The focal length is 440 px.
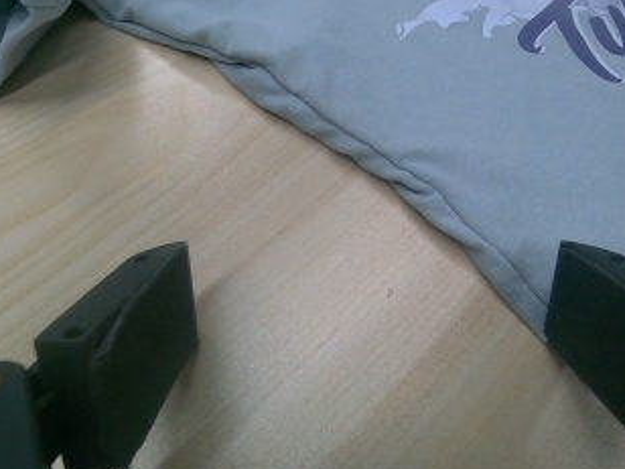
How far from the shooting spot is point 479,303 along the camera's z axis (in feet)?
0.341

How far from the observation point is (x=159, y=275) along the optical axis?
0.253 feet

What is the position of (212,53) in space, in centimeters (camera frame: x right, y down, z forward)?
(-3.2, -5.8, 14.2)

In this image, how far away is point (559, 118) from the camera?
129 mm

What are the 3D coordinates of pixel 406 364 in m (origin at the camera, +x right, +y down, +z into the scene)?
(0.021, 0.029, 0.098)

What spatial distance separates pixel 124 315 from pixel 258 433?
1.66 inches

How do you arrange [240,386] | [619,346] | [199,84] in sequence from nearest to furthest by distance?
1. [619,346]
2. [240,386]
3. [199,84]

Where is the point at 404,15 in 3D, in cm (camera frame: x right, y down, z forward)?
(3.2, -7.7, 15.3)

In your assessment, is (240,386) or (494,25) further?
(494,25)

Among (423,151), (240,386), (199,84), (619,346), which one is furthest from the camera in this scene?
(199,84)

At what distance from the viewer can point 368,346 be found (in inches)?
3.92

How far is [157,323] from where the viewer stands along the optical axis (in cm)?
7.6

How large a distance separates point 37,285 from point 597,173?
15.0cm

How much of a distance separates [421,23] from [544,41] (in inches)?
1.66

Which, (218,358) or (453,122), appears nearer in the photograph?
(218,358)

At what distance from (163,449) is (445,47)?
14.1cm

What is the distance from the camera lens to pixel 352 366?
0.098 meters

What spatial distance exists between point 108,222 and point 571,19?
0.543 feet

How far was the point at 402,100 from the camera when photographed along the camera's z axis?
13.2 cm

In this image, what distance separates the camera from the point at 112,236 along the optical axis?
0.379 ft

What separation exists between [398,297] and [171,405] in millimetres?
56

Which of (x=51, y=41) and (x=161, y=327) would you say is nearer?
(x=161, y=327)

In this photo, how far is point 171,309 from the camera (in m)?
0.081
